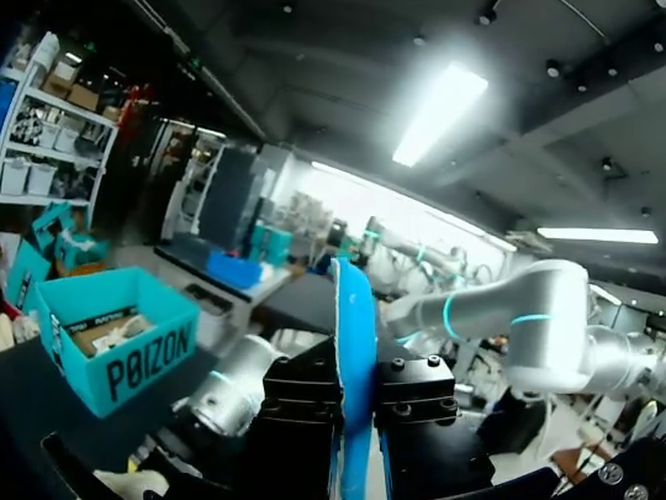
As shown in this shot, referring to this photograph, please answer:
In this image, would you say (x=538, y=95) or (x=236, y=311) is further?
(x=538, y=95)

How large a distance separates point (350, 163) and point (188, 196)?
10.213 feet

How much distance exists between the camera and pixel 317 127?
479.4 centimetres

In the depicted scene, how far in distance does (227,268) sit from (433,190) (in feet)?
13.874

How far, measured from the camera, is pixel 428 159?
4162 mm

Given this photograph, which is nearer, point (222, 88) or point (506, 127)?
point (506, 127)

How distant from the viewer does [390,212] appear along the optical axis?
4868mm

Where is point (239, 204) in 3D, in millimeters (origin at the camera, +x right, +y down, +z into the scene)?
(-697, -333, 1840)

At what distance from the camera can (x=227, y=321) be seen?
1.375m

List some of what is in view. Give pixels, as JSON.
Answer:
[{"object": "teal shoebox", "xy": [110, 333]}, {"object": "insole", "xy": [354, 358]}]

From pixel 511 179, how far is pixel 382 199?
242.2 cm

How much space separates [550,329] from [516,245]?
5551 millimetres

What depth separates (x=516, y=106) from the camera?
6.085 ft

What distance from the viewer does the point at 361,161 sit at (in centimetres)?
480.2

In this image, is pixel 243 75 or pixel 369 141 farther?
pixel 369 141

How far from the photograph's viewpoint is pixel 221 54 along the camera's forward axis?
7.974 ft

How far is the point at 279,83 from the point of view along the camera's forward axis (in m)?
3.617

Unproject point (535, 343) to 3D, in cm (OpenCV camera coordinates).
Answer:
(24.1, 11.7, 23.0)
